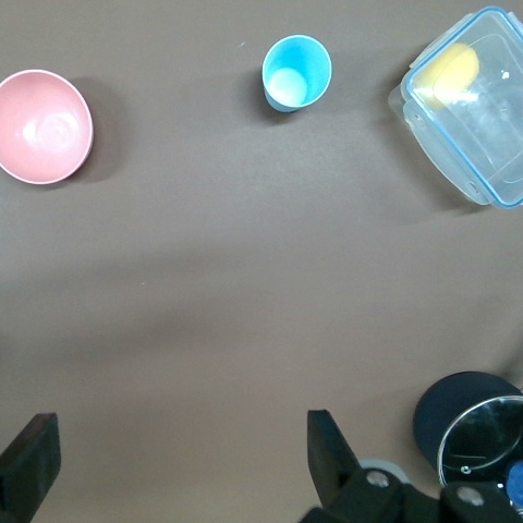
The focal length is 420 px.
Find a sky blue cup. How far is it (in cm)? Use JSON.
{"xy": [295, 71], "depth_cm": 52.8}
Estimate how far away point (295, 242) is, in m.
0.571
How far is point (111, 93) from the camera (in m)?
0.549
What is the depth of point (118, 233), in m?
0.579
